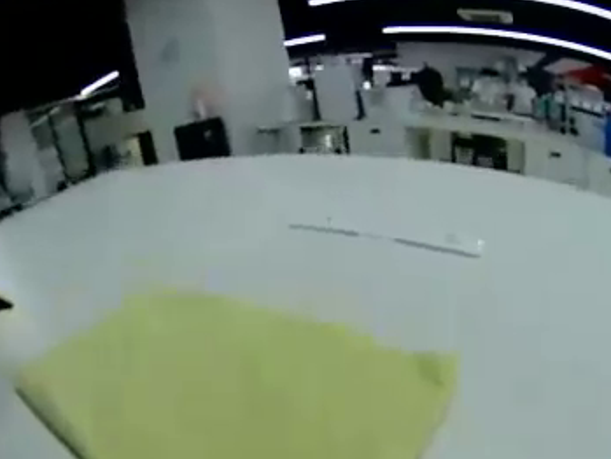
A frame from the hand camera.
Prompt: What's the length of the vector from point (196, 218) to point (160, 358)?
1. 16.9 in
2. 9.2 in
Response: 1

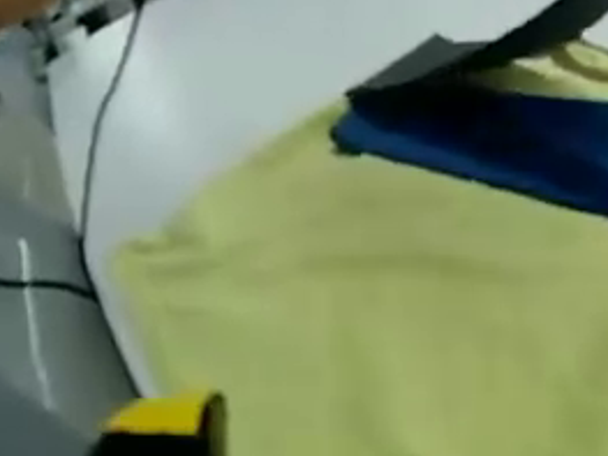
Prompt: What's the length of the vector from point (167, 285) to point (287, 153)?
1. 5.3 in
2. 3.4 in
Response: 1

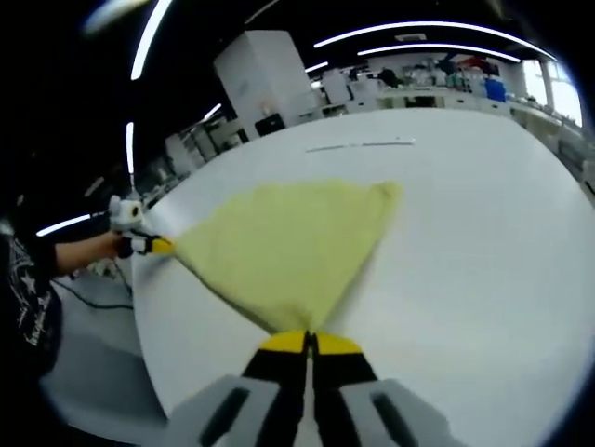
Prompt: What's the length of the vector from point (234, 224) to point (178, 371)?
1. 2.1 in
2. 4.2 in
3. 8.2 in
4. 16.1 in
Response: 3

